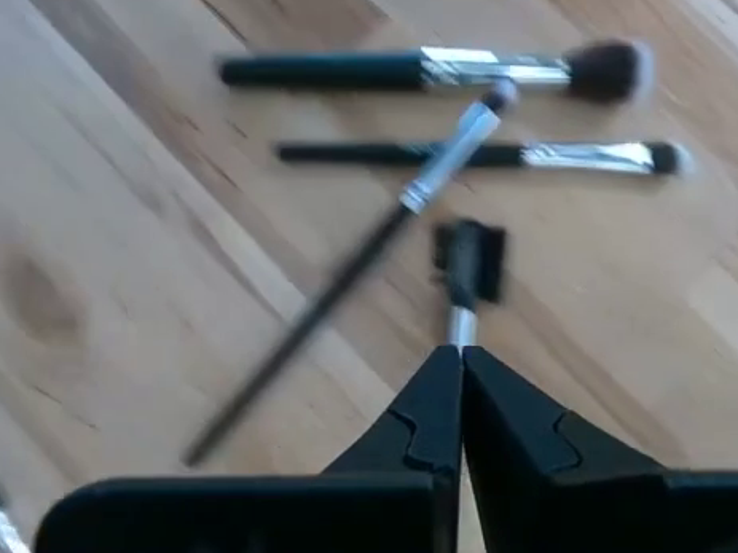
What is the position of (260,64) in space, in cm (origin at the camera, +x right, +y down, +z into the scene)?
(-3.5, -7.0, 17.5)

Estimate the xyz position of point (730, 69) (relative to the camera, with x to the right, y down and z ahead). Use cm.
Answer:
(12.5, -7.2, 16.6)

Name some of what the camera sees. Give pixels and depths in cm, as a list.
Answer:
- brush (466, 276): 16.4 cm

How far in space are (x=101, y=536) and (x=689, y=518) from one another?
0.040 meters

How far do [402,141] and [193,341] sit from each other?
96mm

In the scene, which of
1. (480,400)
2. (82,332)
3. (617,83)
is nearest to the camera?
(480,400)

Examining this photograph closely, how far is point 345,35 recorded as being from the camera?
0.597 ft

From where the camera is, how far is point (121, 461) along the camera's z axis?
171 mm

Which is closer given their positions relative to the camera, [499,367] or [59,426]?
[499,367]

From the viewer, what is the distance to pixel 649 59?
0.555 feet

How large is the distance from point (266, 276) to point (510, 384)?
0.108 m

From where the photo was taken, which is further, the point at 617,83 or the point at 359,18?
the point at 359,18

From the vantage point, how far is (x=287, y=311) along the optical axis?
0.171 meters

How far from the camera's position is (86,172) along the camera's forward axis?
0.608 feet

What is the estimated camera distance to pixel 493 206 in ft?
0.553

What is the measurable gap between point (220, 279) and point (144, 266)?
2.6cm

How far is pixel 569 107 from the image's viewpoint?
17.0cm

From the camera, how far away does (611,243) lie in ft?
0.534
